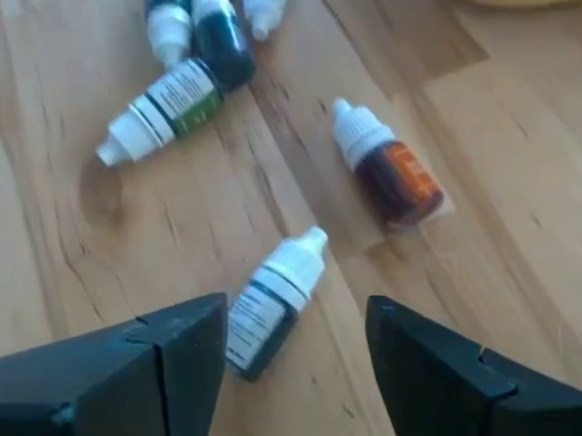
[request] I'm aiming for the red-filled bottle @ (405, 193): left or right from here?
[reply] right
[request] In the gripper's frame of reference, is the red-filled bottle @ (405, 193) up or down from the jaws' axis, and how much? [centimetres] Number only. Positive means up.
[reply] 2.4
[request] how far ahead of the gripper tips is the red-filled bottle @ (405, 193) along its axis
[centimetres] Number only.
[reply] 2.8
